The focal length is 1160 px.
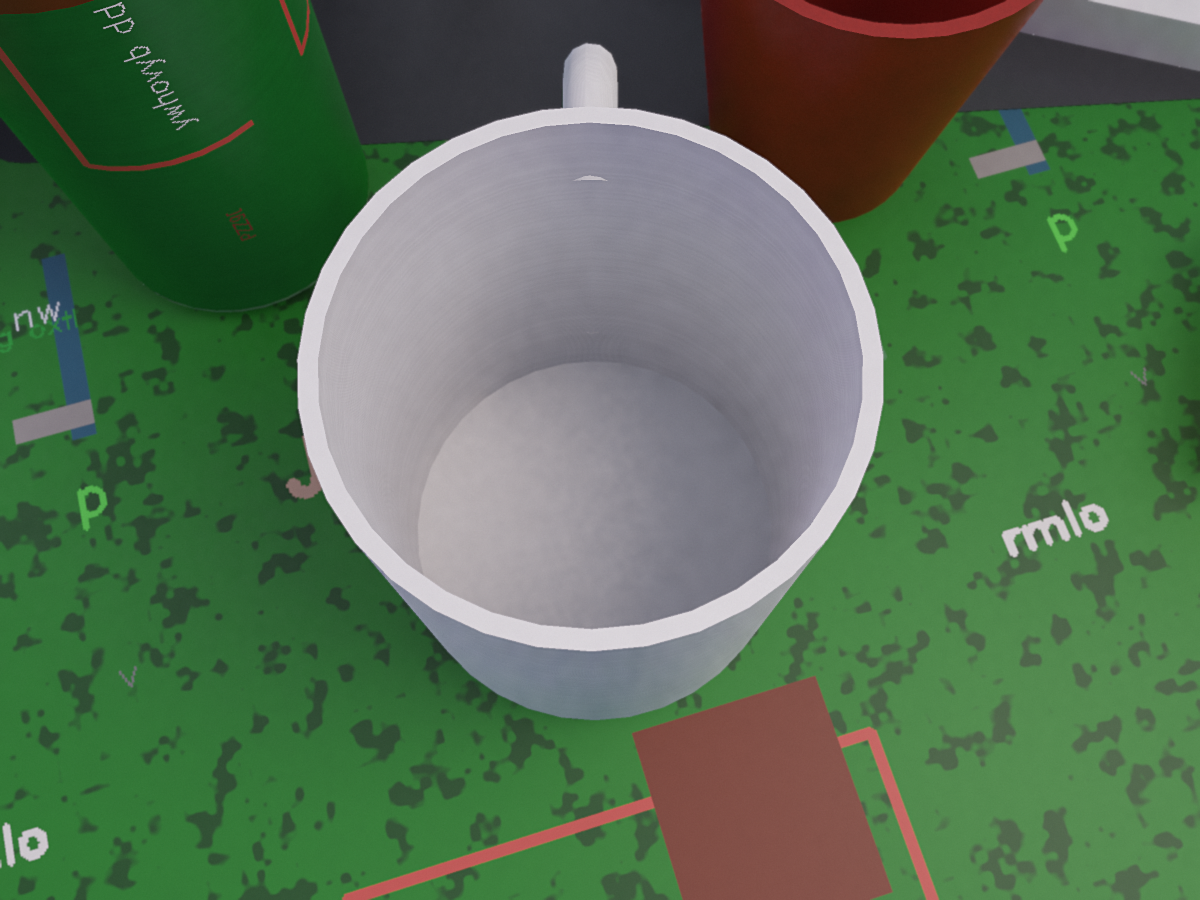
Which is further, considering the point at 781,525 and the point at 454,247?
the point at 781,525

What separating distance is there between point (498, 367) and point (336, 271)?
0.091 m

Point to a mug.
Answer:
[590,396]

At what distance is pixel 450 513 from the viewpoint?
26.8 cm

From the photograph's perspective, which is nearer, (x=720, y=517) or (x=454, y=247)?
(x=454, y=247)

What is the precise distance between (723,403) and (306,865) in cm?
13.7

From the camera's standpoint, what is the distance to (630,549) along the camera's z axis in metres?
0.266

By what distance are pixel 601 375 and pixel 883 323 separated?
0.235 ft

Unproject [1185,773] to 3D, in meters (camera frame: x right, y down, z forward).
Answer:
(0.128, 0.071, 0.254)

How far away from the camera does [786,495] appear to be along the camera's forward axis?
9.63 inches

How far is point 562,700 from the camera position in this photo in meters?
0.224

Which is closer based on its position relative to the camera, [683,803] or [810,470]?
[810,470]

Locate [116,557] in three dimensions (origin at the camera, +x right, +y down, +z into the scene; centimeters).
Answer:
(-11.2, 2.5, 26.9)

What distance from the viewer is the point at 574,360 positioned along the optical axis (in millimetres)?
278

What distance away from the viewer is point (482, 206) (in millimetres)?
201

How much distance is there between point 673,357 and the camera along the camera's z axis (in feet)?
0.874

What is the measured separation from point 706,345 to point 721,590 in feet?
0.183

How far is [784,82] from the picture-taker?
9.25 inches
